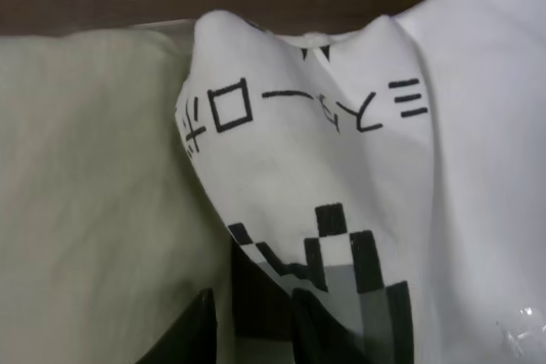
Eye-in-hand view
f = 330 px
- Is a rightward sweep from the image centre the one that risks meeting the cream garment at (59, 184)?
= no
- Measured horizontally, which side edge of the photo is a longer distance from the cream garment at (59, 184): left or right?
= right
